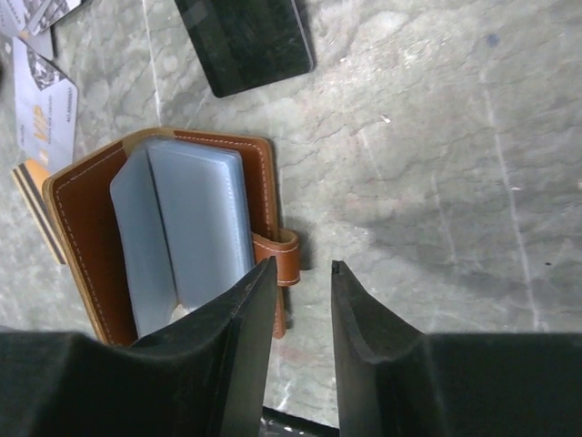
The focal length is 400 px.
the card holder located at (75,190) left/right of gripper:
left
camera range to the card holder located at (75,190):
15 centimeters
